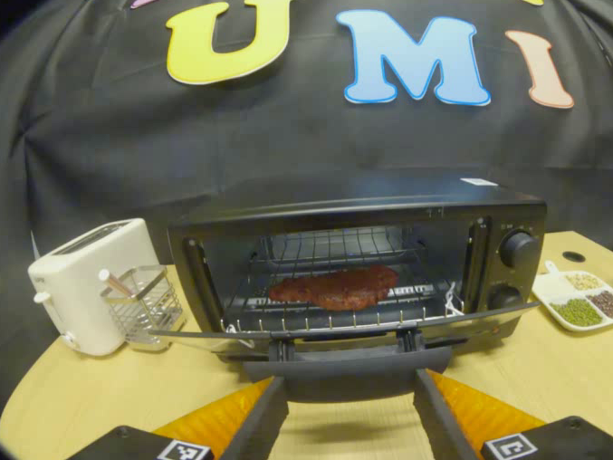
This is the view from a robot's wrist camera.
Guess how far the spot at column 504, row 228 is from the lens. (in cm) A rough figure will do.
22 centimeters
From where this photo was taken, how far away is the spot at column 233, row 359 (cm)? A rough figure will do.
31 centimeters
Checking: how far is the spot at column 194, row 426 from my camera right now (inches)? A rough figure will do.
3 inches
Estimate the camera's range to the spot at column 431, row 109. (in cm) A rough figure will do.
57 centimeters
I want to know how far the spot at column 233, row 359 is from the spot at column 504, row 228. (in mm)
340 millimeters
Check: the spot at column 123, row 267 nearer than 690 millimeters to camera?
yes
